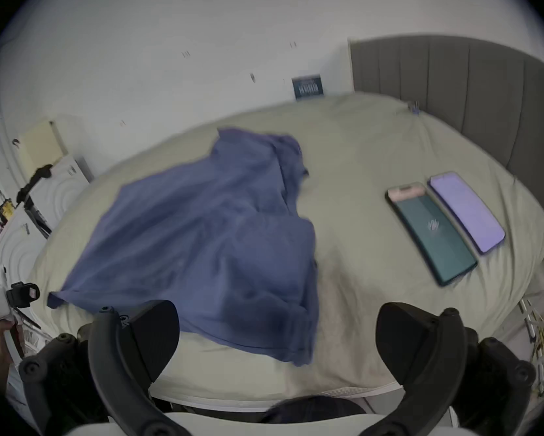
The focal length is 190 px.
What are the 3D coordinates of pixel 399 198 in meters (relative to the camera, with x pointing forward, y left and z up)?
(0.229, -0.187, 0.028)

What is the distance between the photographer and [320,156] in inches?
13.52

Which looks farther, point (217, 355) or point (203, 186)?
point (203, 186)

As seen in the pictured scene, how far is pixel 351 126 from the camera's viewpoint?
404 mm

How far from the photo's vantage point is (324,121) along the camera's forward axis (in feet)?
1.520

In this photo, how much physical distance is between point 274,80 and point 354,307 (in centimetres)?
117.3

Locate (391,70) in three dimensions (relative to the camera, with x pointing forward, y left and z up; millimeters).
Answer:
(414, -407, 511)

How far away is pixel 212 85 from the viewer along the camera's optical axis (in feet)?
2.895

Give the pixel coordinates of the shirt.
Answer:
(200, 236)

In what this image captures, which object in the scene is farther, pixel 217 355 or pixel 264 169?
pixel 264 169

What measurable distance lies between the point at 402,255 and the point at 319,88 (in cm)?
115.1

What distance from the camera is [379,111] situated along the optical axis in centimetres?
43.0

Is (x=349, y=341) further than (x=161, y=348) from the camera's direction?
Yes

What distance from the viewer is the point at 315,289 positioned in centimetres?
17.9

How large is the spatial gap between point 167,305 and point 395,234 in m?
0.244

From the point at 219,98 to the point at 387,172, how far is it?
3.480 ft

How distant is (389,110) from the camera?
42.1cm

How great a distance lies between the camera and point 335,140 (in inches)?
14.77
